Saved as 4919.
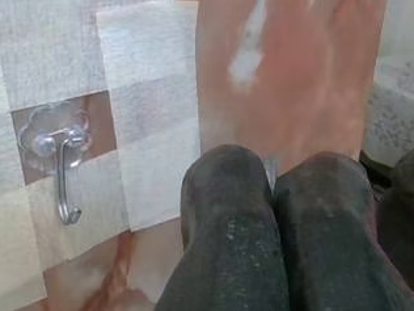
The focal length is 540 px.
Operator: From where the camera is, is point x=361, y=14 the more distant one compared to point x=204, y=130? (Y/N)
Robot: Y
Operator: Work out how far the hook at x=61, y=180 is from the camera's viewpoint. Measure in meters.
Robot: 0.168 m
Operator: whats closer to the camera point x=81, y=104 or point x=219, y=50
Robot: point x=81, y=104
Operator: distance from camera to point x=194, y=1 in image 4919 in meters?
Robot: 0.175 m
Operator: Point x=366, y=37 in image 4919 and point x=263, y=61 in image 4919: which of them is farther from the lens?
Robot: point x=366, y=37 in image 4919
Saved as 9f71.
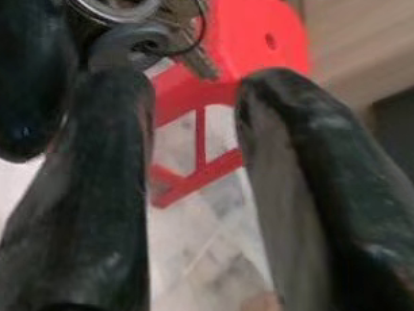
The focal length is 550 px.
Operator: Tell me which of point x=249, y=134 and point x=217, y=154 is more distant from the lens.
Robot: point x=217, y=154
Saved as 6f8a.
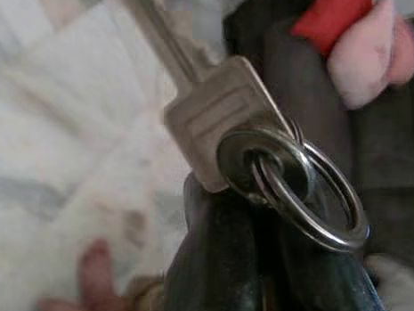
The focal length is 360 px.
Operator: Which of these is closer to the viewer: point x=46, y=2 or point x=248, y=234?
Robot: point x=248, y=234
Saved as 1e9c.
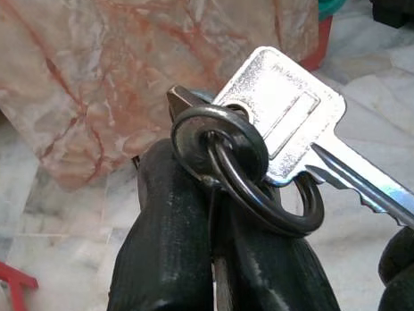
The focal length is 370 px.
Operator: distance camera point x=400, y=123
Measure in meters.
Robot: 1.190 m
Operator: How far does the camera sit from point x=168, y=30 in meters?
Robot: 0.832 m
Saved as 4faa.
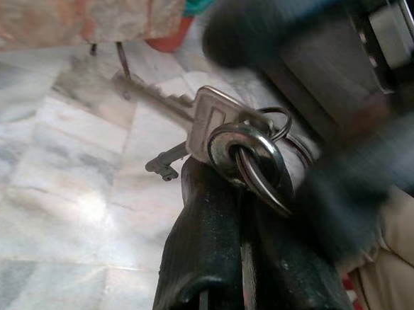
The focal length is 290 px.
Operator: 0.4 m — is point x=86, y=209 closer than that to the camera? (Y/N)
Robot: N
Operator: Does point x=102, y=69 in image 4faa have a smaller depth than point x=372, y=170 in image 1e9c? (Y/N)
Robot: N
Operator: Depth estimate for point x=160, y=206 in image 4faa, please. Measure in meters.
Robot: 0.950 m
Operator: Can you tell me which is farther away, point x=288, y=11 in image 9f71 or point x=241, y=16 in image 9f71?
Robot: point x=288, y=11 in image 9f71
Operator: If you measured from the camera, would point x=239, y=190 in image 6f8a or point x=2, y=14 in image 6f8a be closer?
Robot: point x=239, y=190 in image 6f8a
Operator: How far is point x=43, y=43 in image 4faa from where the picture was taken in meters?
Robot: 0.841 m
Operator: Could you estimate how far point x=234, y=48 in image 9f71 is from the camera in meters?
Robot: 0.857 m
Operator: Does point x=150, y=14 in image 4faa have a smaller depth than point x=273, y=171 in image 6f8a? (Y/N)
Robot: N
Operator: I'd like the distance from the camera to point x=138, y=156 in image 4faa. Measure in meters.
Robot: 1.035 m
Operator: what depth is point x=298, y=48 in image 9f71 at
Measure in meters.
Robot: 1.033 m
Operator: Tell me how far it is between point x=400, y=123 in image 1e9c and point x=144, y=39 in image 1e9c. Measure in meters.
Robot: 0.859 m
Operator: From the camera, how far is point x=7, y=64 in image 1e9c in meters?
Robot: 0.682 m
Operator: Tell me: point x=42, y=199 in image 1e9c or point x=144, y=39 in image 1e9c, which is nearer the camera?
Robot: point x=144, y=39 in image 1e9c
